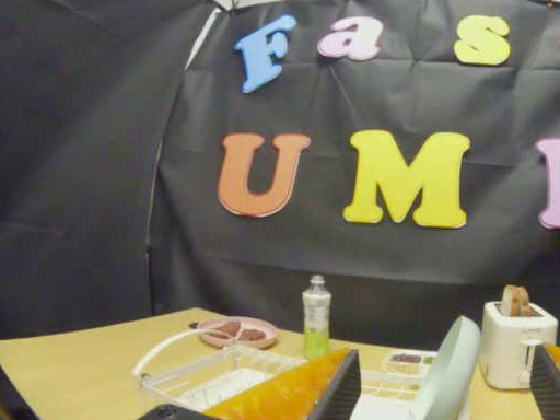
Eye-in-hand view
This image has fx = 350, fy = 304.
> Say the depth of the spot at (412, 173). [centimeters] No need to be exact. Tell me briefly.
Approximately 91 cm.
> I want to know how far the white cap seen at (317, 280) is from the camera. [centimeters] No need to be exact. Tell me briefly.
73 cm from the camera.
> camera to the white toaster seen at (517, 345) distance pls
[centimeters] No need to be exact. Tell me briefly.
46 cm from the camera.
